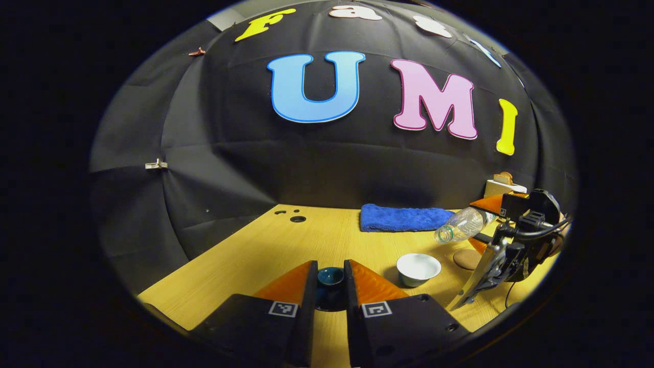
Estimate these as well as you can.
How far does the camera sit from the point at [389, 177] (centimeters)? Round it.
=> ~52 centimeters
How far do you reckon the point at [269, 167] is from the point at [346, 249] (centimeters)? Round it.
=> ~41 centimeters
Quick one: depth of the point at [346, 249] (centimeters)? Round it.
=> ~35 centimeters
